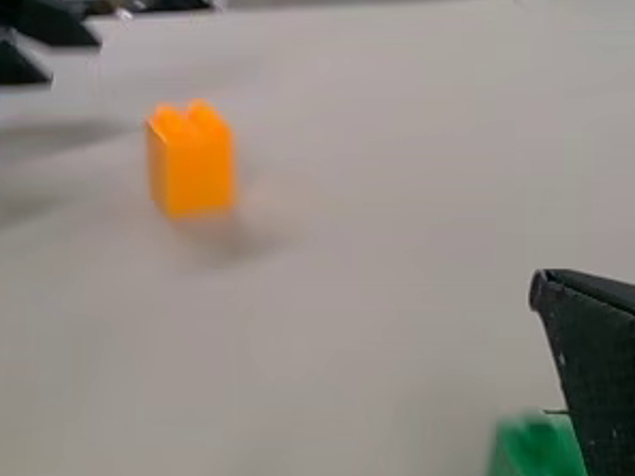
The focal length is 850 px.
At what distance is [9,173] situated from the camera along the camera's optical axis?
38.6cm

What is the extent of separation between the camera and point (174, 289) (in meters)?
0.313

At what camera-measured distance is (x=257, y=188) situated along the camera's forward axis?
385 mm

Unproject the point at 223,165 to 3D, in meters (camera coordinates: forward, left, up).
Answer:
(0.358, 0.041, 0.031)

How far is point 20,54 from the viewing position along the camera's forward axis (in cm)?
41.0

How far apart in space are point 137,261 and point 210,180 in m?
0.052

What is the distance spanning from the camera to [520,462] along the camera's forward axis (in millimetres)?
195

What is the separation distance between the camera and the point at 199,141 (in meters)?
0.347

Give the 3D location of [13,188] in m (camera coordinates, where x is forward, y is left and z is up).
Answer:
(0.374, 0.139, 0.023)

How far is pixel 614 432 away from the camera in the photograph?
90mm

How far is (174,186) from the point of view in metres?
0.353

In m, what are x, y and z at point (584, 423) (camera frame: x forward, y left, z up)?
(0.097, -0.029, -0.020)

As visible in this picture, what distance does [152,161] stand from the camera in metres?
0.363
